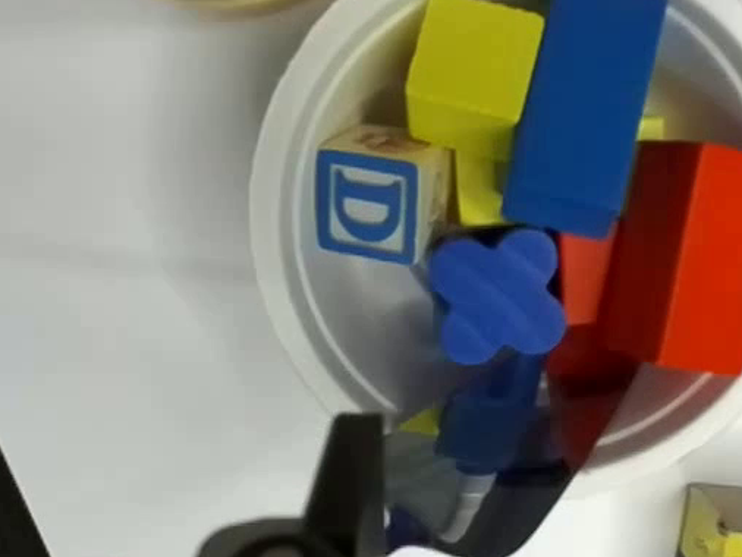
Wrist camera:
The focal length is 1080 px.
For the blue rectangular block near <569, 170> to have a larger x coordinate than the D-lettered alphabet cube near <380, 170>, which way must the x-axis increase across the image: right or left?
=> Right.
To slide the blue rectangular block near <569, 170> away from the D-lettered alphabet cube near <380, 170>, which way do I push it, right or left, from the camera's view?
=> Right.
